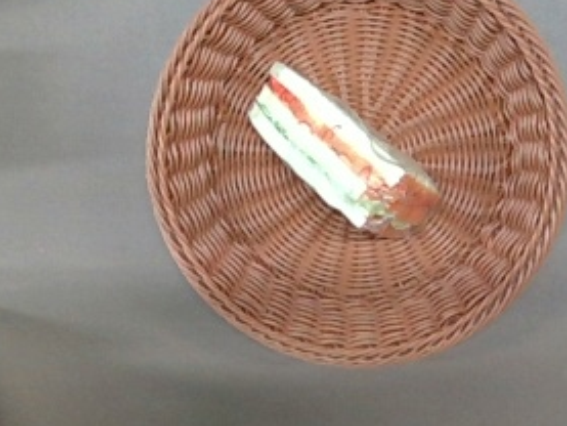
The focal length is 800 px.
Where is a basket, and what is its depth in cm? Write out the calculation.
Location: (394, 25)
Edge pixels: (197, 15), (522, 287)
Size in pixels = √((522 − 197)² + (287 − 15)²) = 424 px
Real size ≈ 29.0 cm
Distance = focal length × real size / size in pixels = 800 × 29.0 / 424 = 54.7 cm
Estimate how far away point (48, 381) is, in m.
0.647
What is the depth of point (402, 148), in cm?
57.8
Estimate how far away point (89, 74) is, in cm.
59.2
